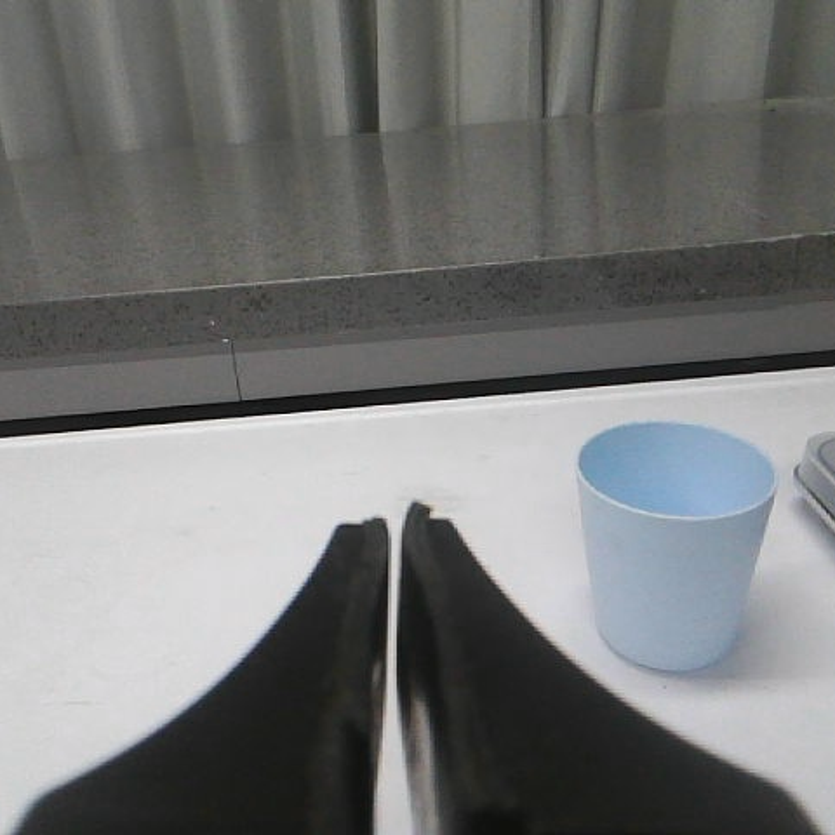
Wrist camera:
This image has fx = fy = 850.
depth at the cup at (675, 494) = 38cm.
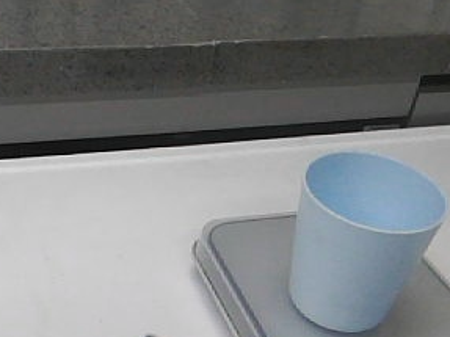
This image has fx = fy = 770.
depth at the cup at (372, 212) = 45cm.
